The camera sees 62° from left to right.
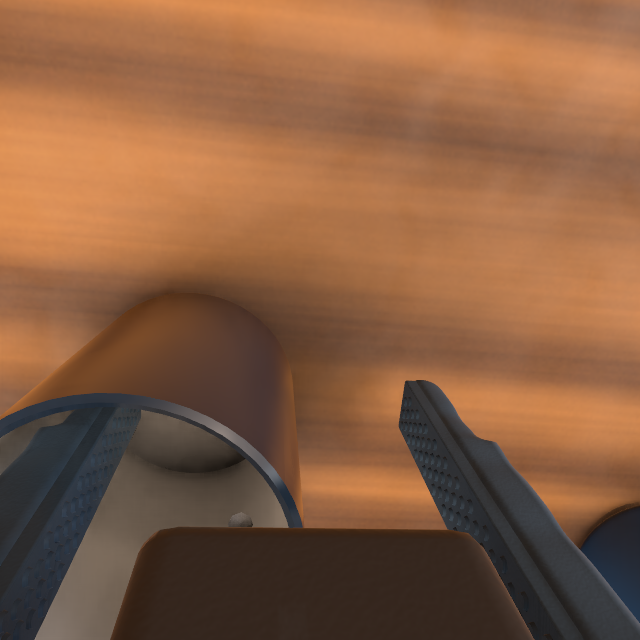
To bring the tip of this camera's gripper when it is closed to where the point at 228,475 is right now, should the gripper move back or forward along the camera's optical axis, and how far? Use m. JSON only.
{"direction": "forward", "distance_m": 0.038}

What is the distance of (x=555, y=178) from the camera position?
0.191m

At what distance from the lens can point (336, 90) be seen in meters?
0.178

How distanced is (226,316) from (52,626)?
9.5 cm

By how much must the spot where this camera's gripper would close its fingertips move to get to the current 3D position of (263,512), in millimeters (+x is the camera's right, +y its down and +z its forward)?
(-4, 36, 0)

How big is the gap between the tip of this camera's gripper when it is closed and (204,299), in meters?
0.044

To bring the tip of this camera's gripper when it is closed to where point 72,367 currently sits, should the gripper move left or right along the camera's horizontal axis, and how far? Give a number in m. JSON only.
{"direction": "left", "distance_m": 0.044}

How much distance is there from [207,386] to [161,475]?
0.338ft

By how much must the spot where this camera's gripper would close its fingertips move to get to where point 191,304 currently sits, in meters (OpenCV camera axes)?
(-0.028, -0.030, 0.008)

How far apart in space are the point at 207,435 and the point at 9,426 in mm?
106

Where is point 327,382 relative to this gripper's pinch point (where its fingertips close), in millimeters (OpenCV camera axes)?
(17, 0, 42)

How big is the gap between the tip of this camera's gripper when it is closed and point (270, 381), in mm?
17

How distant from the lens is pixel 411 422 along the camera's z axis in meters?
0.159

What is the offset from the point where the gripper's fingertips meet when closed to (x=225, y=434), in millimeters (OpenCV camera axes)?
(-5, -2, -60)

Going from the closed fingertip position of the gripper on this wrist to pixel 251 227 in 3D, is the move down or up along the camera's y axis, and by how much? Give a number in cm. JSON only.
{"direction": "up", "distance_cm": 5.8}

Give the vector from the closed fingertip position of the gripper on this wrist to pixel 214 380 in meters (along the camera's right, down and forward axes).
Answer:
(-0.010, -0.011, -0.043)

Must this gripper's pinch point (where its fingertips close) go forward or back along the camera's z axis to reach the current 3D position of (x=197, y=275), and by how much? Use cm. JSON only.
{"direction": "forward", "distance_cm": 2.7}

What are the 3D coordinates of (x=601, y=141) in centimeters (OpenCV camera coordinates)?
(10.0, -6.3, 18.8)

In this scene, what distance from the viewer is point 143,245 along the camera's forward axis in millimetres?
189

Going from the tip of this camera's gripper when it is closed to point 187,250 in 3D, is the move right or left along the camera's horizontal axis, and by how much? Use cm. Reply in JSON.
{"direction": "left", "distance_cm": 3.4}
